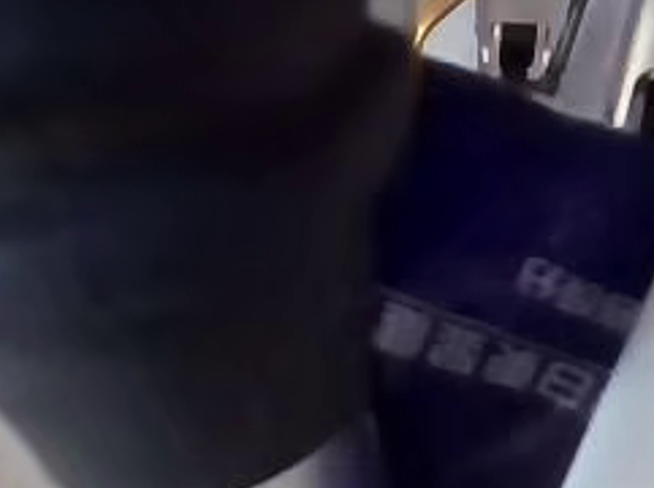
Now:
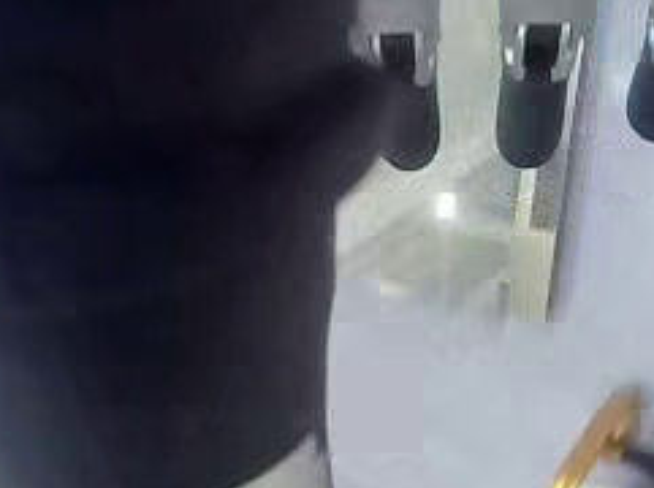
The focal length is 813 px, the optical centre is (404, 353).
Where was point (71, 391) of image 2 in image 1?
on the gripper
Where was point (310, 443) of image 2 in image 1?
on the gripper
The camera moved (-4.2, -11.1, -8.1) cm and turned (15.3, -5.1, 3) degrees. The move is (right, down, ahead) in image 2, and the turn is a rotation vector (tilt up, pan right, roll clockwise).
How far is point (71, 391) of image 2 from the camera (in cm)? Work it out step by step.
Same point in image 1: it moves with the camera, so can't triangulate
Depth by eye ≈ 5.7 cm
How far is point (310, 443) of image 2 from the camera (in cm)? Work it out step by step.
Same point in image 1: it moves with the camera, so can't triangulate
Depth by eye ≈ 7.0 cm
